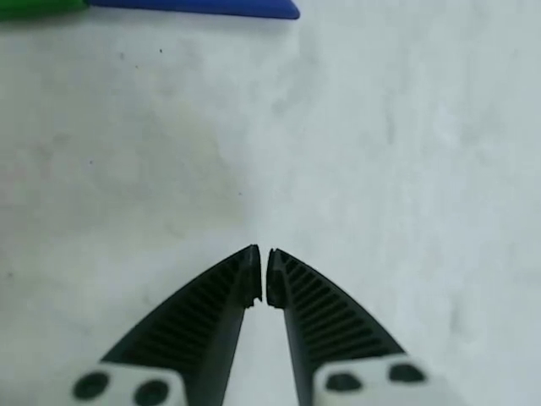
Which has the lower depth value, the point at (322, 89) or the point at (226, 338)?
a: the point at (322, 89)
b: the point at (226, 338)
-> b
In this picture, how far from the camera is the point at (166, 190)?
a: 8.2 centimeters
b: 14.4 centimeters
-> b
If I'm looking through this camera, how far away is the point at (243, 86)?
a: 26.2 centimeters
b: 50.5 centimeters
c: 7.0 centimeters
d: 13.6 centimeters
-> d
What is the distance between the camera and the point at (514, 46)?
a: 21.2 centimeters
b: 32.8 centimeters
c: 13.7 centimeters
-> c
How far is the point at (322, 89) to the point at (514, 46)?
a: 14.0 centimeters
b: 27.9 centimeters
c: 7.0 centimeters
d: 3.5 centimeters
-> c
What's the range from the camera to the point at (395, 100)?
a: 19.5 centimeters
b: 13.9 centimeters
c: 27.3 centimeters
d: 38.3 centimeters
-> b
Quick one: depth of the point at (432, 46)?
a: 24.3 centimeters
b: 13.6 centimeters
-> b
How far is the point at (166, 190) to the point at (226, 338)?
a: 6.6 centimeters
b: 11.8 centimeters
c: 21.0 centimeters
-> a
